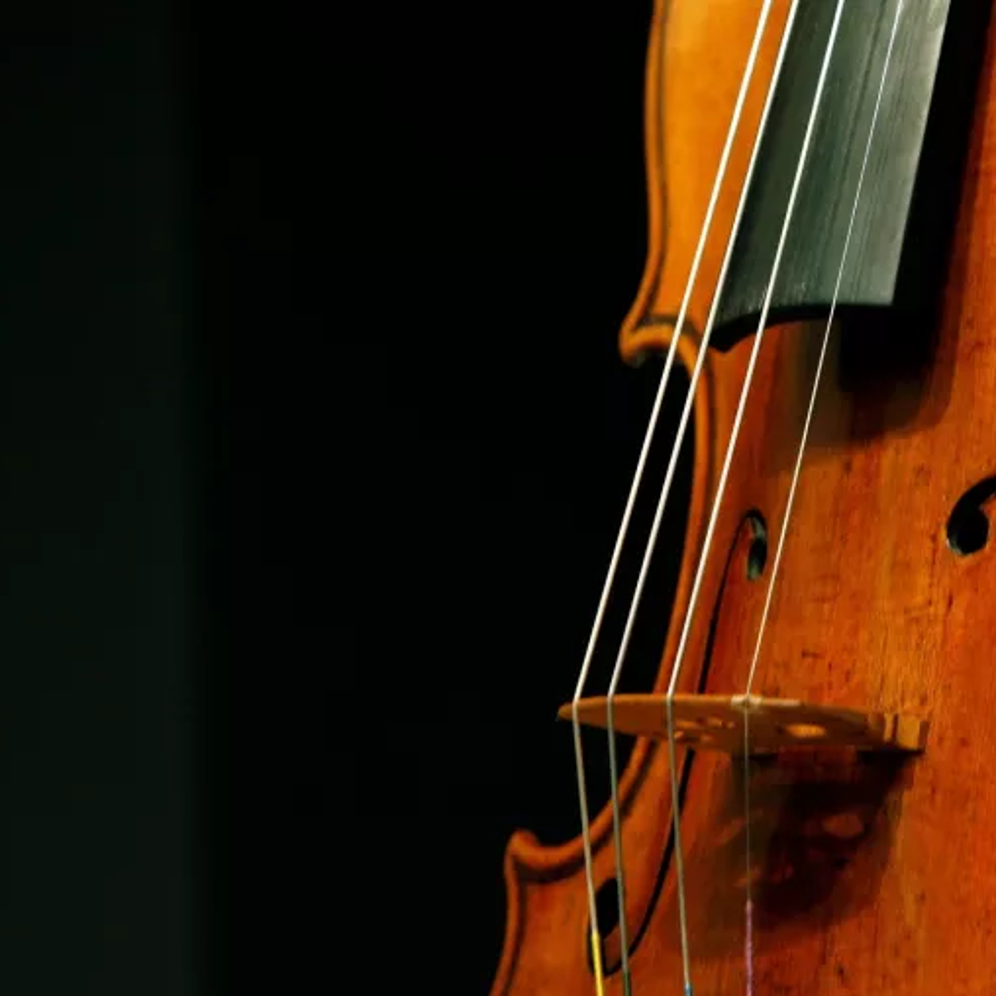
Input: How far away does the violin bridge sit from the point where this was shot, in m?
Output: 0.417
